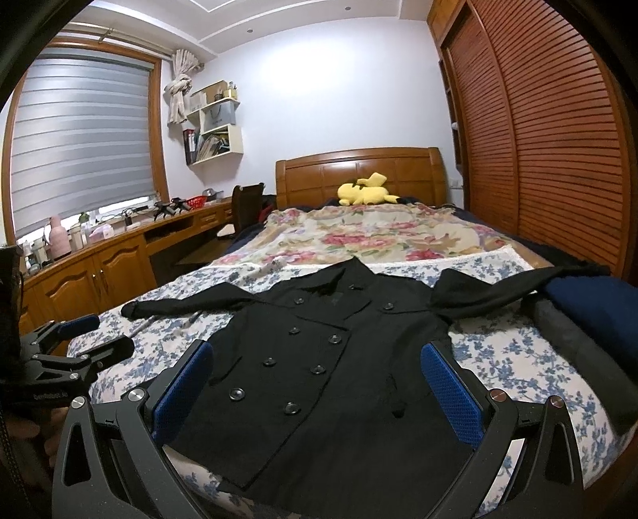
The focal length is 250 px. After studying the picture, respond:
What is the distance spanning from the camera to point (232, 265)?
3.098 feet

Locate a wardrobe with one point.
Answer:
(558, 140)

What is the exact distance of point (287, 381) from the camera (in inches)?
13.53

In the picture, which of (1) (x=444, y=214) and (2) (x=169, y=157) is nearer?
(1) (x=444, y=214)

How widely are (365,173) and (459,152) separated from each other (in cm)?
76.3

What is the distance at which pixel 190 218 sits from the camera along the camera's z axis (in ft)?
5.095

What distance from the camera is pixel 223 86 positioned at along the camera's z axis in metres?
1.655

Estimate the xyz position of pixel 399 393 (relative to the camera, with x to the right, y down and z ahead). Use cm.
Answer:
(10.3, 14.5, 28.4)

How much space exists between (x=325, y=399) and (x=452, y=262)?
0.597 m

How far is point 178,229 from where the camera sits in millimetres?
1478

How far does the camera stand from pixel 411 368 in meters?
0.320

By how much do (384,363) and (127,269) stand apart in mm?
1274

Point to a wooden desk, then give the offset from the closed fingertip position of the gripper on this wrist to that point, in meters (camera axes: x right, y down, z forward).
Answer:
(100,256), offset (-1.014, -0.137, 0.723)

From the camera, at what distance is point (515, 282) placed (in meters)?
0.400

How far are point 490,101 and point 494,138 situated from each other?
0.205 metres

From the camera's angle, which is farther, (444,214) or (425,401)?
(444,214)

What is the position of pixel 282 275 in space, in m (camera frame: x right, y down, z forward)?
(-0.110, -0.006, 0.790)

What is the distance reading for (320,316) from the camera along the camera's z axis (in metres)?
0.516

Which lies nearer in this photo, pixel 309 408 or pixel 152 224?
pixel 309 408
